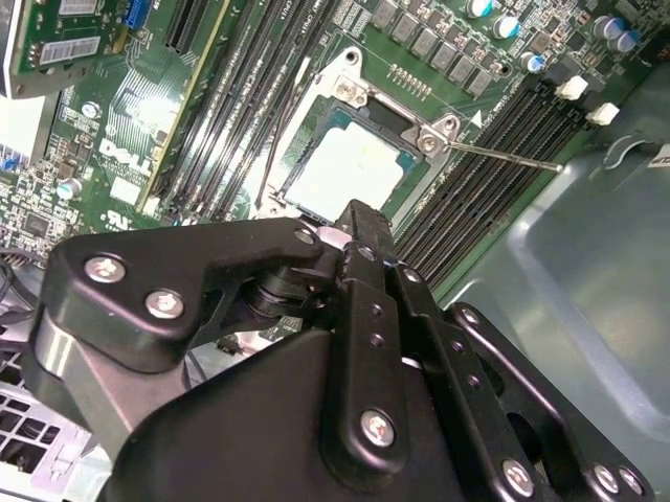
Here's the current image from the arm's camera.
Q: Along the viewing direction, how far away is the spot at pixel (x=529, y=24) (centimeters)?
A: Around 17.8 cm.
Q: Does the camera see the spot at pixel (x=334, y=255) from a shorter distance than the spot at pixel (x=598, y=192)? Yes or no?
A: Yes.
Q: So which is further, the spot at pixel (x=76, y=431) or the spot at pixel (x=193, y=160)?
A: The spot at pixel (x=76, y=431).
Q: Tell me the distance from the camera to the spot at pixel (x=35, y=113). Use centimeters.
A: Around 18.8 cm.
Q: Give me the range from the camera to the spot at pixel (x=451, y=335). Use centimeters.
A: Around 9.9 cm.
